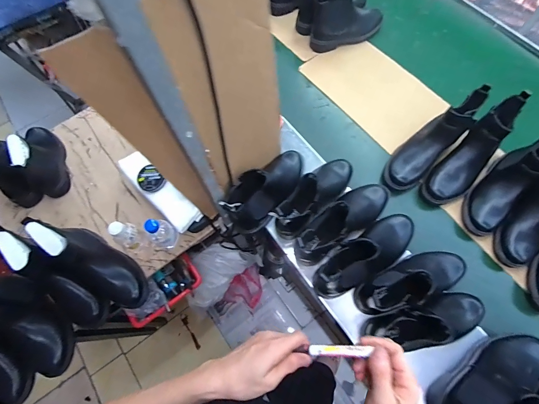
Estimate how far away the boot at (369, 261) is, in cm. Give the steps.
Edge pixels: (314, 289), (412, 222)
Real size ≈ 24.9 cm
Size in the image = sqrt((412 - 314)^2 + (289 - 222)^2) = 119 px
Focal length ≈ 300 px
Depth = focal length * real size / size in the image = 300 * 24.9 / 119 = 62.8 cm
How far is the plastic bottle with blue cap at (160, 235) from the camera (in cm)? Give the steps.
Edge pixels: (145, 232), (178, 232)
Real size ≈ 8.1 cm
Size in the image = 178 - 145 = 33 px
Depth = focal length * real size / size in the image = 300 * 8.1 / 33 = 73.6 cm
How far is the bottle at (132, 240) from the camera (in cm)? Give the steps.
Edge pixels: (111, 222), (149, 252)
Real size ≈ 11.9 cm
Size in the image = sqrt((149 - 111)^2 + (252 - 222)^2) = 48 px
Depth = focal length * real size / size in the image = 300 * 11.9 / 48 = 74.4 cm
